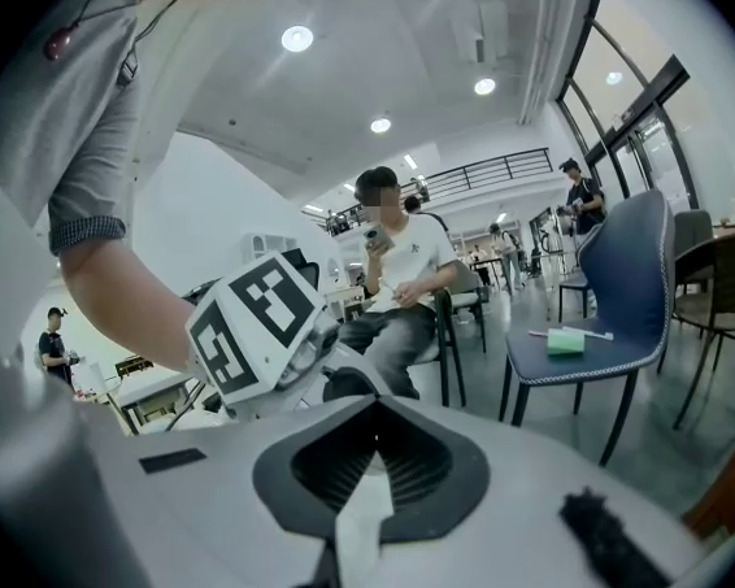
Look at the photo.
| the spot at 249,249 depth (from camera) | 2.73 m |
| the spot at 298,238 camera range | 3.87 m |
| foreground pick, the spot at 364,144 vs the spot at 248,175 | the spot at 248,175 |
